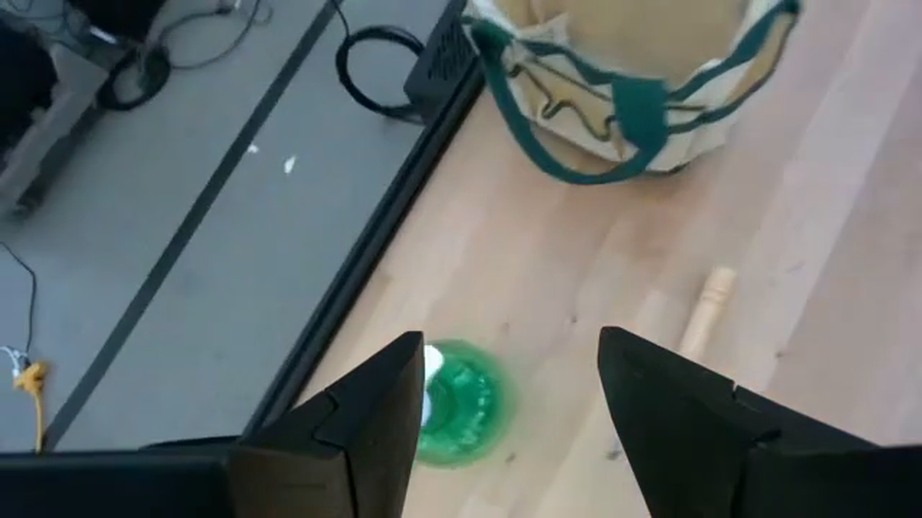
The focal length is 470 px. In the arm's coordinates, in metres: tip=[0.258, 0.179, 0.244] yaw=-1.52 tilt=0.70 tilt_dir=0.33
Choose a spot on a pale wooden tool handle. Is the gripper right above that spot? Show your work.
Pale wooden tool handle: at (718, 285)
Where the gripper would land: (557, 395)
Error right in the picture ≈ 0.114 m
Error up in the picture ≈ 0.069 m
Picture right, in the arm's axes = (cos(yaw), sin(yaw)) = (cos(-1.52), sin(-1.52)) = (0.051, -0.999)
Picture up, in the arm's axes = (-sin(yaw), cos(yaw)) = (0.999, 0.051)
Move = error right × picture right + error up × picture up = 0.114 × (0.051, -0.999) + 0.069 × (0.999, 0.051) = (0.075, -0.110) m
Goal = tip + move = (0.258, 0.179) + (0.075, -0.110) = (0.333, 0.069) m
Distance to move = √(0.075² + (-0.110)²) = 0.133 m
Lined up (within 0.02 m)? 0.133 ≥ 0.02, so no
